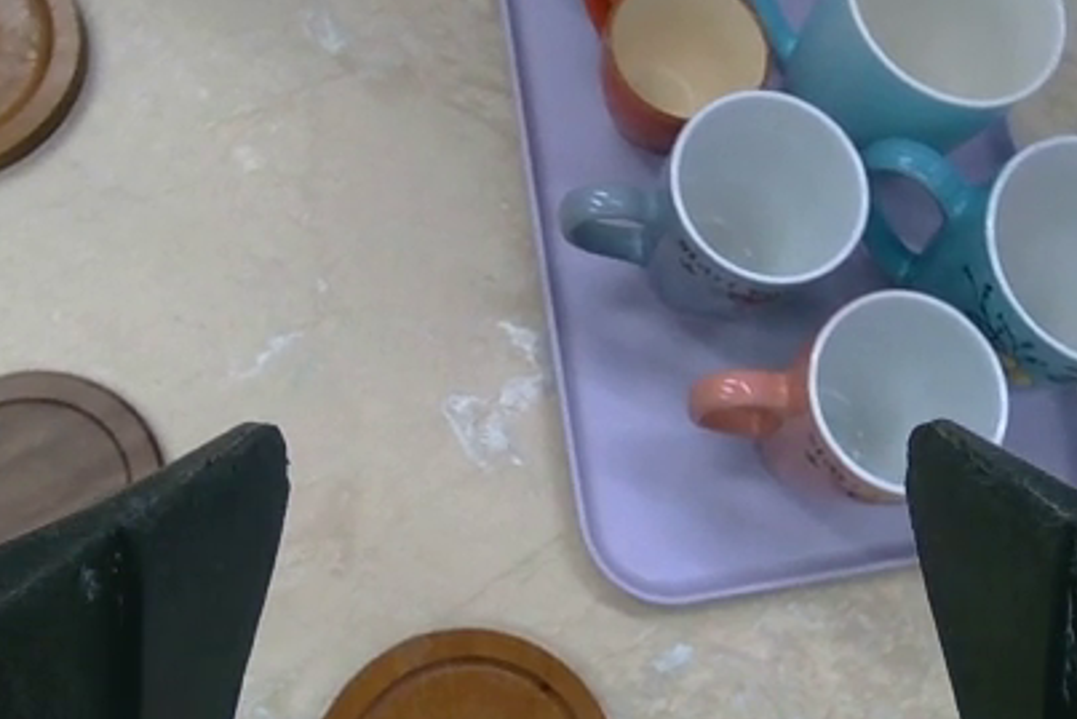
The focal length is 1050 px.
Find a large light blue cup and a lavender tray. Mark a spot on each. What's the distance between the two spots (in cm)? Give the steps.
Large light blue cup: at (934, 33), depth ≈ 40.7 cm
Lavender tray: at (688, 522), depth ≈ 40.2 cm
Gap across the image ≈ 21.2 cm
Depth gap = 40.7 - 40.2 = 0.5 cm
Distance = sqrt(gap across the image^2 + depth gap^2) = sqrt(21.2^2 + 0.5^2) = 21.2 cm
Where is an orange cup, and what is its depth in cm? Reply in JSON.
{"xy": [682, 41], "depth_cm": 39.8}
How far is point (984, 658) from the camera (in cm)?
12.0
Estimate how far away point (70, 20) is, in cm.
39.8
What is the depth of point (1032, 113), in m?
0.488
